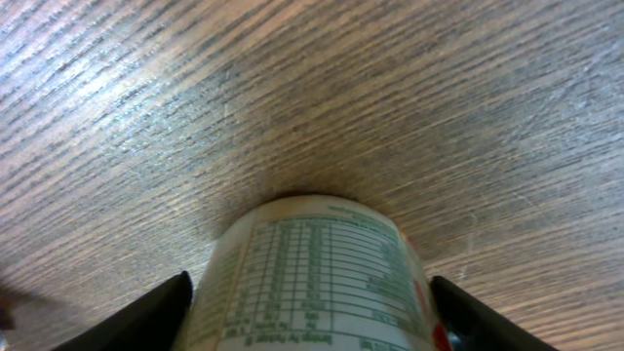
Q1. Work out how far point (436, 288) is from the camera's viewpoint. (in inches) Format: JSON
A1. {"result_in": 3.4}

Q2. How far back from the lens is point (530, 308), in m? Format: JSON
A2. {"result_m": 0.113}

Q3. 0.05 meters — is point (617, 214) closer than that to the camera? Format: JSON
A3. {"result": false}

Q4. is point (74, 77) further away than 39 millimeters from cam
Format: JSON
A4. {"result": true}

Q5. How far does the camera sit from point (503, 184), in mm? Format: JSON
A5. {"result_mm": 90}

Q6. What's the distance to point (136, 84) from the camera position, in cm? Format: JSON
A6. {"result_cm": 8.2}

